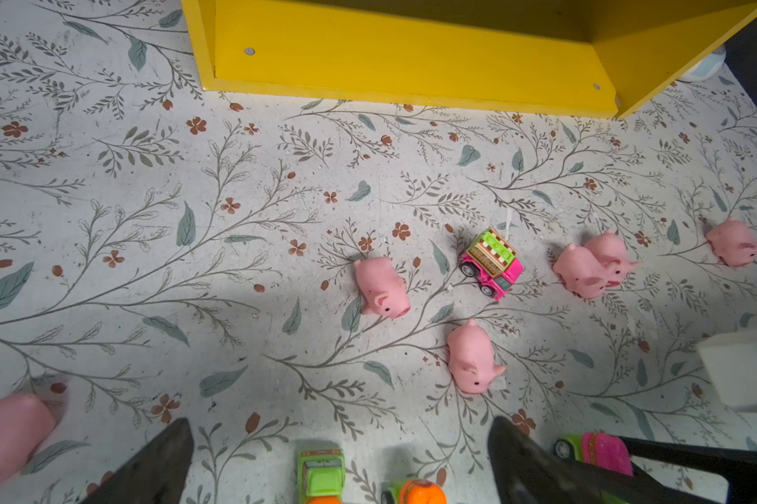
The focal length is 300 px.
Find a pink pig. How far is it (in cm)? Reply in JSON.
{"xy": [382, 285], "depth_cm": 21.2}
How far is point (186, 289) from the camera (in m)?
0.213
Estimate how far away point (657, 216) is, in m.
0.338
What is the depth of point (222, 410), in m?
0.193
